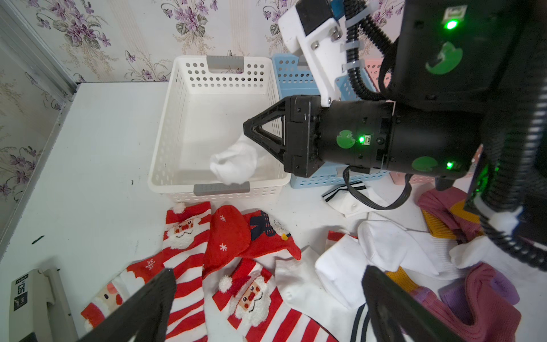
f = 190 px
<question>Which of the two, the striped Santa sock located at (248, 299) or the white basket located at (209, 105), is closer to the gripper's fingertips right now?</question>
<answer>striped Santa sock</answer>
<question>I need the white sock located at (304, 295) at the white basket located at (209, 105). Do I move it left or right in the picture?</question>
<answer>left</answer>
<question>The white basket located at (209, 105) remains still. In the picture, must the white sock located at (304, 295) travel down or up to get to it?</question>
<answer>up</answer>
<question>Suppose the white sock located at (304, 295) doesn't move. Would the white basket located at (209, 105) have to travel farther from the camera or closer to the camera to reach it?</question>
<answer>closer</answer>
